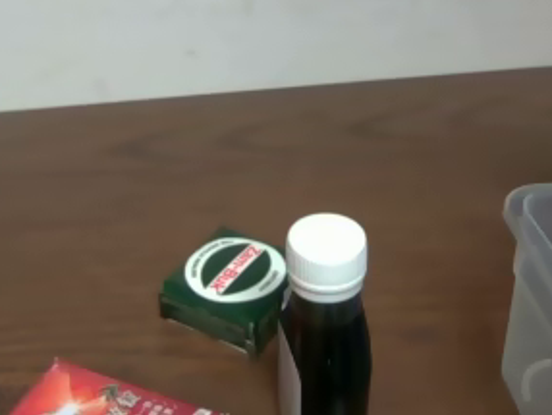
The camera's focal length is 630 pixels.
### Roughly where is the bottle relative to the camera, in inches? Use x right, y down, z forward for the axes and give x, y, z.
(0.7, 2.4, 9.3)

